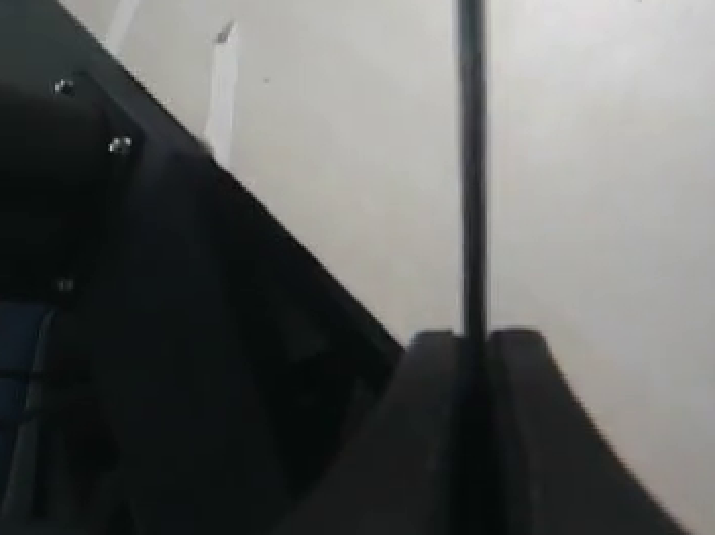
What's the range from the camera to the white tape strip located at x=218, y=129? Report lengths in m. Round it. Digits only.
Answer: 0.43
